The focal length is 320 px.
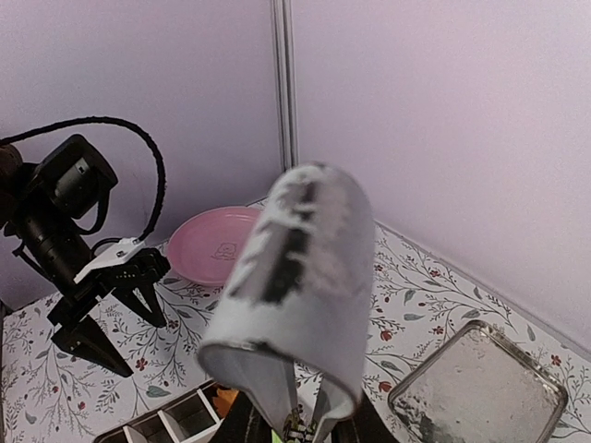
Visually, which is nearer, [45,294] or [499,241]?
[499,241]

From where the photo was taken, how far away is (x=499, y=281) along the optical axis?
1.376ft

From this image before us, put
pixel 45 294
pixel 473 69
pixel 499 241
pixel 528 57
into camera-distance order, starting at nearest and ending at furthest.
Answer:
pixel 528 57
pixel 473 69
pixel 499 241
pixel 45 294

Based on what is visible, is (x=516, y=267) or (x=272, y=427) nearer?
(x=272, y=427)

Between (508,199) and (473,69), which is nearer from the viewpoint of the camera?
(473,69)

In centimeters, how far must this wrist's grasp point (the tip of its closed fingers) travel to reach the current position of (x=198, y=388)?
23.8

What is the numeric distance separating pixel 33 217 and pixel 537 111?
1.858 ft

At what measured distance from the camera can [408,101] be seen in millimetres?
440

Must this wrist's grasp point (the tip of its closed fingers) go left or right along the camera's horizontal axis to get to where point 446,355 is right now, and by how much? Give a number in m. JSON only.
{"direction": "right", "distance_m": 0.186}

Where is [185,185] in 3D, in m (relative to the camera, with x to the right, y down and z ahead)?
(-0.226, -0.068, 0.609)

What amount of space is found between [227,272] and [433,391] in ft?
1.117

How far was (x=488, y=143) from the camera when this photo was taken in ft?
1.185

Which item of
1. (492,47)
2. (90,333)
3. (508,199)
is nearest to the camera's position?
(90,333)

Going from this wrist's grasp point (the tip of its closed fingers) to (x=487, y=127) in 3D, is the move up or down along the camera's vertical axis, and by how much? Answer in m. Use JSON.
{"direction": "up", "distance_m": 0.174}

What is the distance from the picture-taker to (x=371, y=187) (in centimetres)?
57.7

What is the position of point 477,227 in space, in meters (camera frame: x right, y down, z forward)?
(0.274, 0.012, 0.422)

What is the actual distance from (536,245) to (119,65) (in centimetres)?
69.9

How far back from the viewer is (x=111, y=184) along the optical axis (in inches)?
10.52

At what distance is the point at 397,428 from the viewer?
0.895ft

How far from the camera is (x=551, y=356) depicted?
30.4cm

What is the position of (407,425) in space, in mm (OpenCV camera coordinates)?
(119, 221, 274)

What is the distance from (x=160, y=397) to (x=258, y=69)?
0.603 m

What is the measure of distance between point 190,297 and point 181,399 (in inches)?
7.75

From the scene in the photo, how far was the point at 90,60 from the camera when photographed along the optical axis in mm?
390

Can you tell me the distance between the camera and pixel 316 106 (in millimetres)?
610

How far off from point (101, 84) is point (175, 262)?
12.94 inches

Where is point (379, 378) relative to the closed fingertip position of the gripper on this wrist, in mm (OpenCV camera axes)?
(95, 134, 234)
